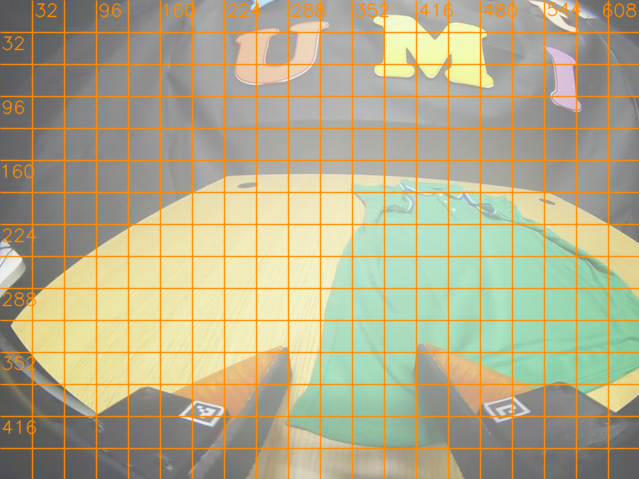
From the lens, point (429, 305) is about 7.5 inches away.
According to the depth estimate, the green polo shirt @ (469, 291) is 7.7 inches from the camera.
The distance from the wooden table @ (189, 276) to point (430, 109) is 27.2 inches.
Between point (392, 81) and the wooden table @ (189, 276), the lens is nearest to the wooden table @ (189, 276).
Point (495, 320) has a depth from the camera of 6.1 inches.
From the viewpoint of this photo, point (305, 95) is 21.5 inches away.
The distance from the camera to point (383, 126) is 22.0 inches.
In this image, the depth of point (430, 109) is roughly 19.8 inches.
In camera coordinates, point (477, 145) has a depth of 20.6 inches.
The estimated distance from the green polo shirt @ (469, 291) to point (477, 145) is 23.0 inches.
